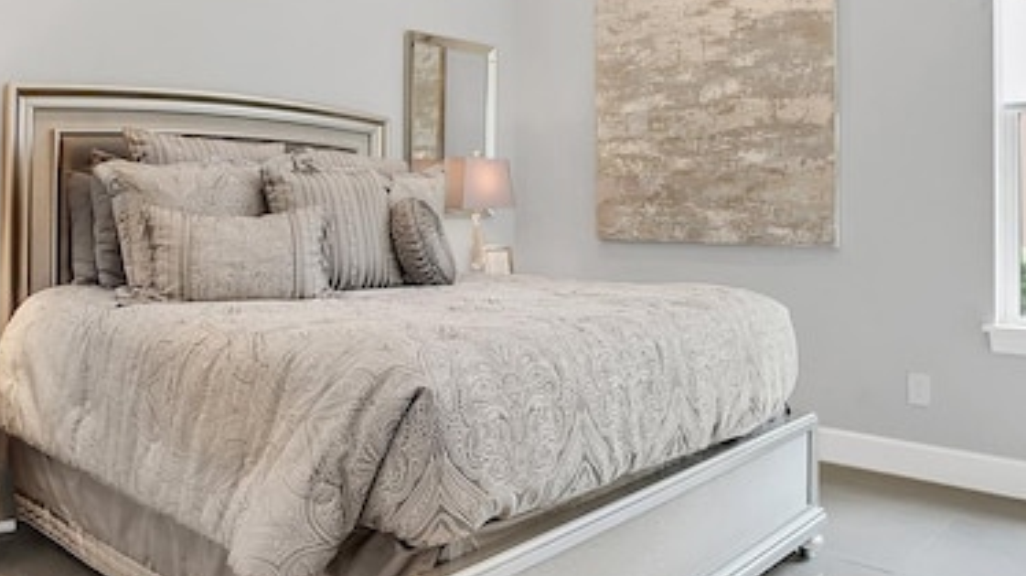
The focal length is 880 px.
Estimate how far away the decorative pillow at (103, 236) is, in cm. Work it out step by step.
Endpoints: (94, 173), (112, 288)
Real size: about 38.6 cm
Apparent size = sqrt((112 - 94)^2 + (288 - 173)^2) = 116 px
Distance = focal length * real size / apparent size = 880 * 38.6 / 116 = 292.8 cm
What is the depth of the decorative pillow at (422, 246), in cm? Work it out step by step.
Endpoints: (406, 196), (434, 285)
Real size: about 34.6 cm
Apparent size = sqrt((434 - 406)^2 + (285 - 196)^2) = 93 px
Distance = focal length * real size / apparent size = 880 * 34.6 / 93 = 327.4 cm
